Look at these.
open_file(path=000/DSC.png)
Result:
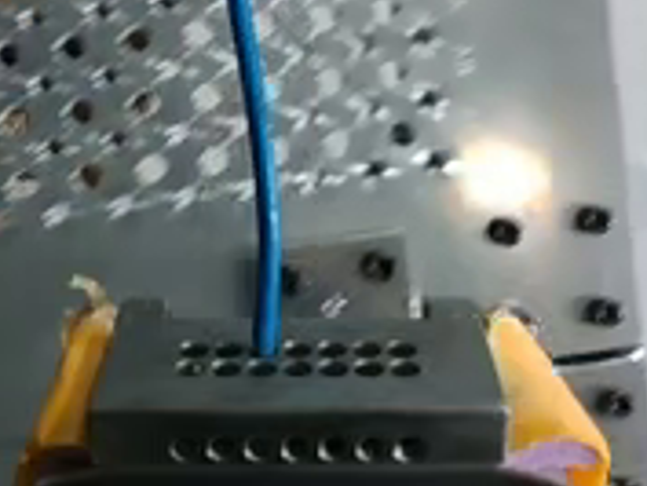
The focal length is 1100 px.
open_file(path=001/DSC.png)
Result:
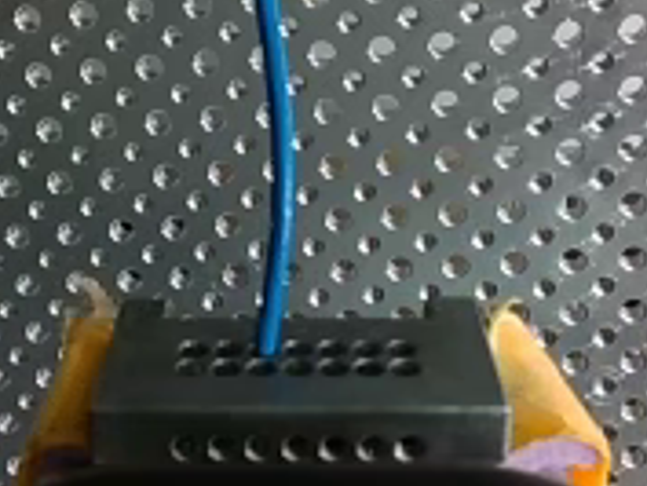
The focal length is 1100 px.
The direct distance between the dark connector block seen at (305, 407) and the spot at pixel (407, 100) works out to 275 mm.
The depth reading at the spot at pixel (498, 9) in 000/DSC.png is 351 mm.
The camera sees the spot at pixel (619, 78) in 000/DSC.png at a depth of 379 mm.
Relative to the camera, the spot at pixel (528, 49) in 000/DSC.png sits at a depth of 354 mm.
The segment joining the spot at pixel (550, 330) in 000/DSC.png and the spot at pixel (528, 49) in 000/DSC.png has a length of 91 mm.
